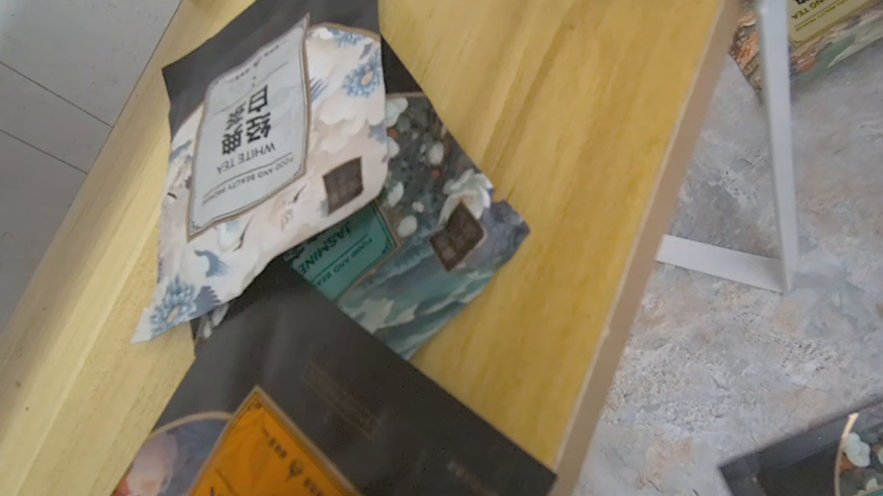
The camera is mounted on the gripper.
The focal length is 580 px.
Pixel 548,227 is 0 cm above the shelf.
